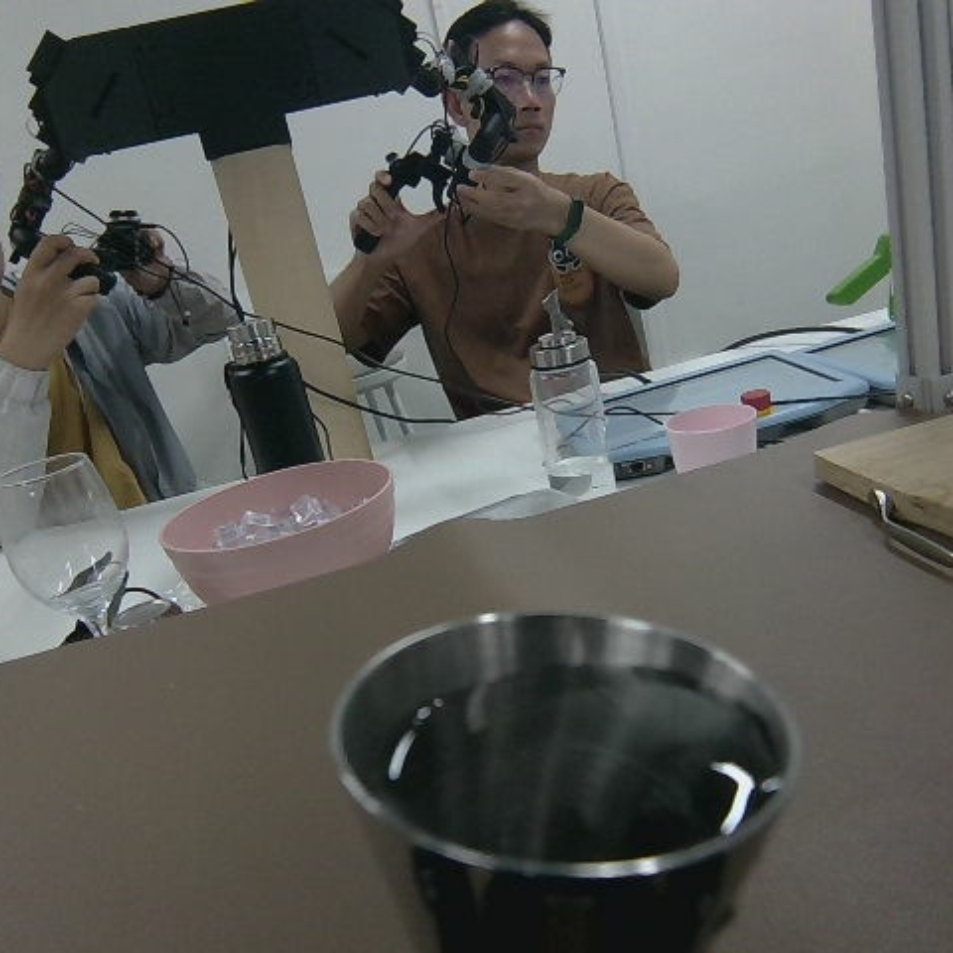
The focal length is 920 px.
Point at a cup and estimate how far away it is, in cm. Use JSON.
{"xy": [721, 431], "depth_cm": 74.3}
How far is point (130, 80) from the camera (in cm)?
100.6
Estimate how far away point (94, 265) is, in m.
1.142
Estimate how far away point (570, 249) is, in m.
1.415
